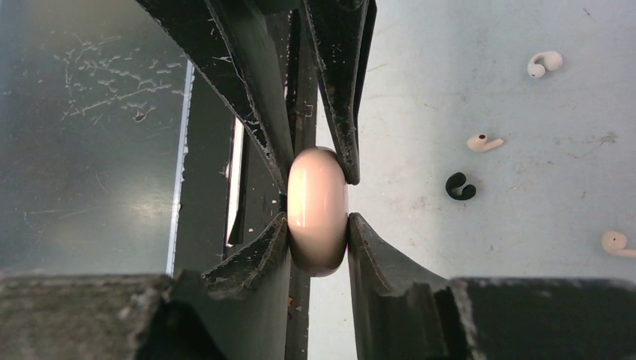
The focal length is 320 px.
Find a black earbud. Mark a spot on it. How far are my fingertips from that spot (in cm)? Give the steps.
Where the fingertips would meet: at (319, 219), depth: about 14.9 cm
Black earbud: at (456, 181), depth: about 29.5 cm
Forward = object depth - fingertip depth = 29.5 - 14.9 = 14.6 cm
Right of the fingertips: about 12.5 cm
Down from the fingertips: about -1.7 cm
Straight-line distance = sqrt(forward^2 + right^2 + down^2) = sqrt(14.6^2 + 12.5^2 + (-1.7)^2) = 19.3 cm
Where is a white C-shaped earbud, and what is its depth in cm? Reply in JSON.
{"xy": [550, 58], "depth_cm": 29.2}
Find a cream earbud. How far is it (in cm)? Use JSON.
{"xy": [478, 142], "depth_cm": 29.5}
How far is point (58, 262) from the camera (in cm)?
38.5
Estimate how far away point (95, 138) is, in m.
0.40
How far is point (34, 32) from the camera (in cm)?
45.9
